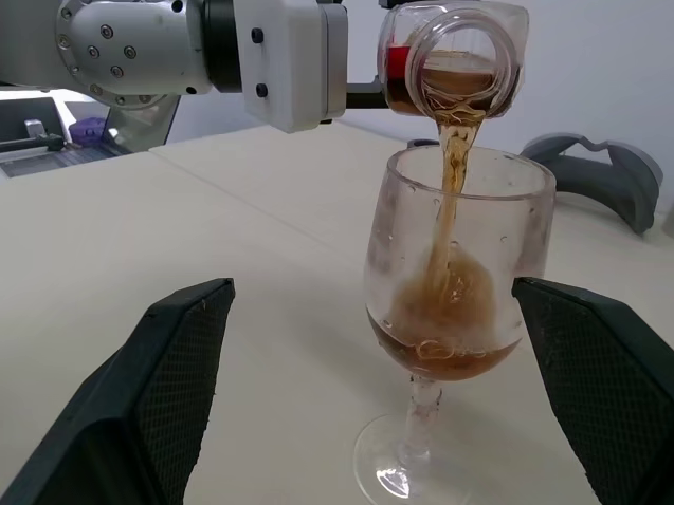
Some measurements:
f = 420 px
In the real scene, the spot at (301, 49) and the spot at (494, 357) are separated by 13.8 cm, point to point.
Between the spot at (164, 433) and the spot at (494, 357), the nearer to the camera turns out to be the spot at (164, 433).
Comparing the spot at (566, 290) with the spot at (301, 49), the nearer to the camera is the spot at (566, 290).
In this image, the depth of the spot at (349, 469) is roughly 24.2 cm.
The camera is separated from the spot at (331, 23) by 15.6 cm.
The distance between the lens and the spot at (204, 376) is 8.0 cm.
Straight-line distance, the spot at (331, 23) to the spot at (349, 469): 23.0 cm.
